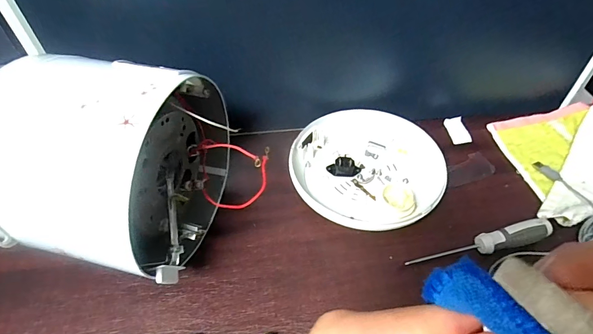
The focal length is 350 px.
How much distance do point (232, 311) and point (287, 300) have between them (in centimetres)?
6.0

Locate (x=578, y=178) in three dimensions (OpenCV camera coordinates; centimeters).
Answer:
(38.7, 1.6, 48.3)

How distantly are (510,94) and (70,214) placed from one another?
668 millimetres

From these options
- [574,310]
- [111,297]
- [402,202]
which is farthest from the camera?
[402,202]

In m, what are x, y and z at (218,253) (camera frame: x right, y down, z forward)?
(-0.095, 0.105, 0.429)

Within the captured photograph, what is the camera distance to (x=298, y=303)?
1.253 feet

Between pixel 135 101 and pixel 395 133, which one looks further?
pixel 395 133

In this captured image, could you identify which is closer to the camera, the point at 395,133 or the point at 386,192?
the point at 386,192

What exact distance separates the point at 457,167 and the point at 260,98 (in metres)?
0.341

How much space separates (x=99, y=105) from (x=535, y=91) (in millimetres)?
640

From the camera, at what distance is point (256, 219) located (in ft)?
1.528

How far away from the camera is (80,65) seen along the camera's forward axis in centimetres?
33.0

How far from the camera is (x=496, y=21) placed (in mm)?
571

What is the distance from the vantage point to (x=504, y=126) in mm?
554

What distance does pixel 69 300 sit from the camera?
0.393m

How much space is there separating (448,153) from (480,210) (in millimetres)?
101

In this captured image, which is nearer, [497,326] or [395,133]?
[497,326]

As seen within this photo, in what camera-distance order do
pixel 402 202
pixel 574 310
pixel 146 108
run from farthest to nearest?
pixel 402 202 > pixel 146 108 > pixel 574 310

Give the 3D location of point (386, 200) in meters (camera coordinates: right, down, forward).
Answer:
(0.115, 0.043, 0.451)

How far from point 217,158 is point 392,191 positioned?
0.233 metres

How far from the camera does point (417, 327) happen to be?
5.03 inches

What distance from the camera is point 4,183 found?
0.310 meters

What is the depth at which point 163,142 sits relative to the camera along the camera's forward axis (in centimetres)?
35.7
